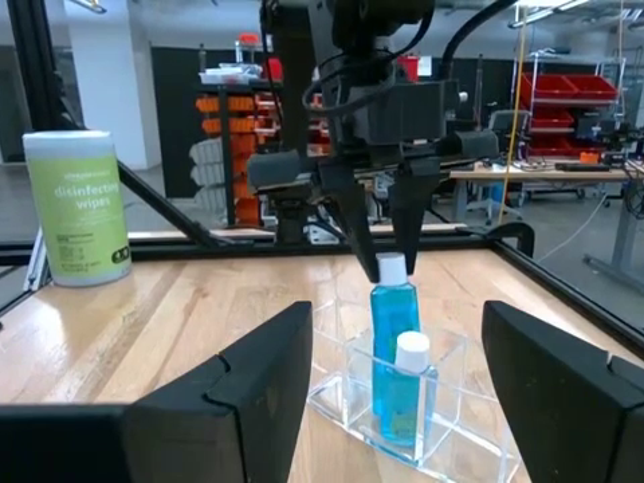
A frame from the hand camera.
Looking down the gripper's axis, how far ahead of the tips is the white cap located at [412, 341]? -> Approximately 0.166 metres.
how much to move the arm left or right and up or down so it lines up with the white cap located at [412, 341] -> 0.028 metres to the right, 0.116 metres down.
